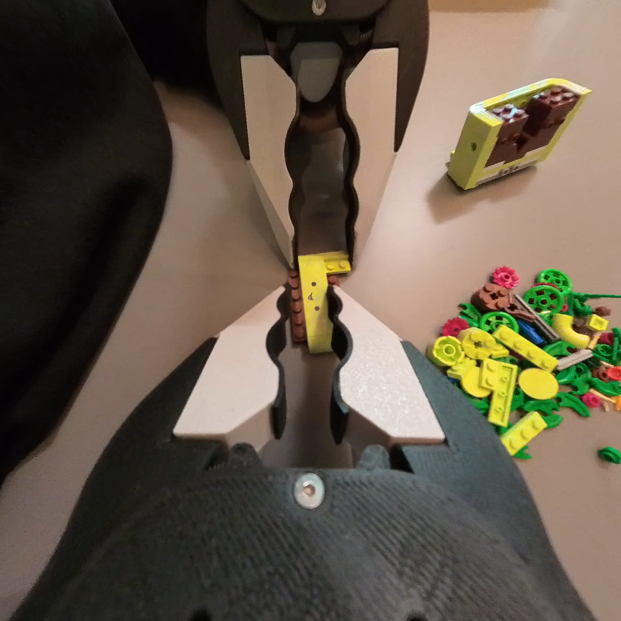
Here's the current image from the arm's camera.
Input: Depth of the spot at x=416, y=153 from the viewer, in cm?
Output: roughly 19.9 cm
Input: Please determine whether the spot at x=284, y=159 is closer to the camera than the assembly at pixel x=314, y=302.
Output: yep
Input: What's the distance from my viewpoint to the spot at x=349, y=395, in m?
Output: roughly 0.073 m
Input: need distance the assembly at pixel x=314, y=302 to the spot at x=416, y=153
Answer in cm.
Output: roughly 14.6 cm
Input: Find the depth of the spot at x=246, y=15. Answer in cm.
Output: roughly 11.0 cm
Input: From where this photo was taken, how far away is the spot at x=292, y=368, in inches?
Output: roughly 6.0 in
